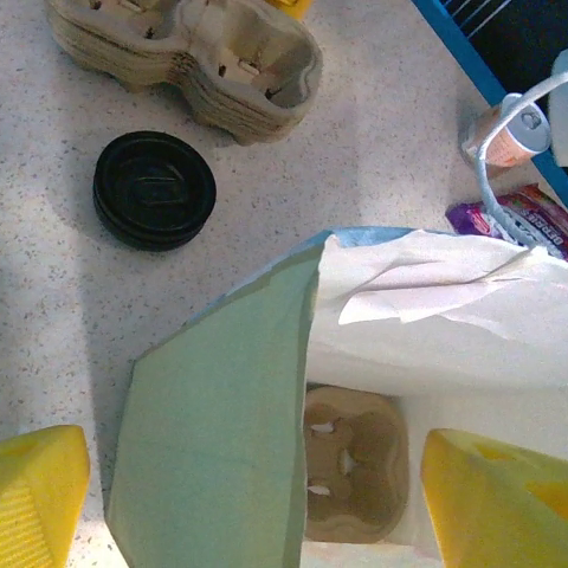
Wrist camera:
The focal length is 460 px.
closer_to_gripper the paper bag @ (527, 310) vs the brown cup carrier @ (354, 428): paper bag
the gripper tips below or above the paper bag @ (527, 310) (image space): below
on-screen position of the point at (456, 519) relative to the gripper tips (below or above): below
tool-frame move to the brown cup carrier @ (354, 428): right 8.3 cm, down 20.5 cm, forward 21.6 cm
